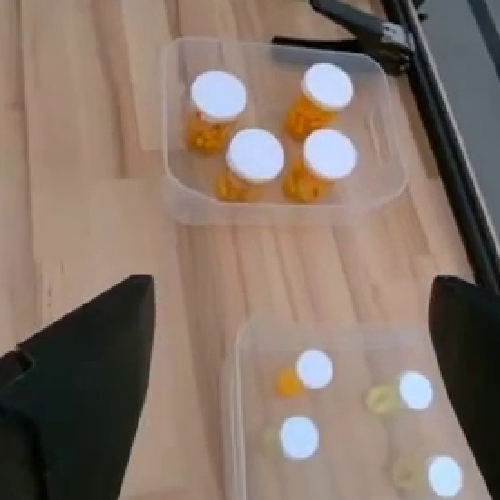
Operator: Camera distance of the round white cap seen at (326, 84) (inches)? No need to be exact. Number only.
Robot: 20
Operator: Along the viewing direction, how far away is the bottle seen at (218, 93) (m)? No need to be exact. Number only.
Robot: 0.48
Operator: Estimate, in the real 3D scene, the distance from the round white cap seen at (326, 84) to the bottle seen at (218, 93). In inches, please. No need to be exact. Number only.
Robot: 4
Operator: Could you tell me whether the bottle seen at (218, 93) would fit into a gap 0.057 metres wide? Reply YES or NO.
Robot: YES
